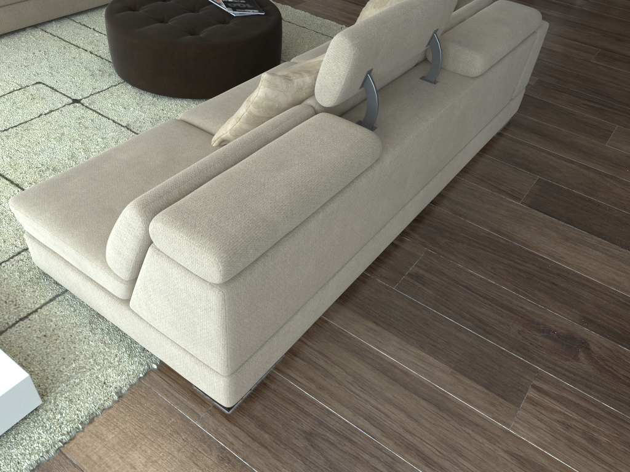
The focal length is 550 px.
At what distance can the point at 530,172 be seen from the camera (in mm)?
2890

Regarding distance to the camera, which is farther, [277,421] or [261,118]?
[261,118]

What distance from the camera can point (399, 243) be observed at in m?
2.39

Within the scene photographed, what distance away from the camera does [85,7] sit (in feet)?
12.8

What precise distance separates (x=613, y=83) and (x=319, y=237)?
320 centimetres

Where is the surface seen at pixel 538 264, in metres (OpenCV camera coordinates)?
(0.97, 0.12, 2.36)

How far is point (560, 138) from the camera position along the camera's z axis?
3183mm

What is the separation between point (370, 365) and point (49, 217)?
1180 mm

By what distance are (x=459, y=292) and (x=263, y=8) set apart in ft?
7.32

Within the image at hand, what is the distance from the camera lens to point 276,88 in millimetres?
1793

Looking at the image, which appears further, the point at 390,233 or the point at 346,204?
the point at 390,233

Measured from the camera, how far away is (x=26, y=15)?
360 centimetres

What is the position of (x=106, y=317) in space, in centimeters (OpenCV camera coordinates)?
(-71, 28, 187)

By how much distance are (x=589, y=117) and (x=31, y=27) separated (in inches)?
146

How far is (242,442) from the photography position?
1653 millimetres

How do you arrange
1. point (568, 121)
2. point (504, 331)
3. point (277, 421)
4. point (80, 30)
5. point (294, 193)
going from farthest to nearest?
point (80, 30), point (568, 121), point (504, 331), point (277, 421), point (294, 193)

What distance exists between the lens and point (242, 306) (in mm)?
1425

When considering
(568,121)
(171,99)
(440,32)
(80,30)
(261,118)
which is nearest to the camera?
(261,118)

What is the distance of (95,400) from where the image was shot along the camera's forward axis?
5.56 ft

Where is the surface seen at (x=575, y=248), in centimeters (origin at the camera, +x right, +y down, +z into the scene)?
(117, 6, 245)

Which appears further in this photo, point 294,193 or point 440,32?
point 440,32

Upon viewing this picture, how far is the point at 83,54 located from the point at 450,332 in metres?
2.87

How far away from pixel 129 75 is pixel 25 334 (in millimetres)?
1791
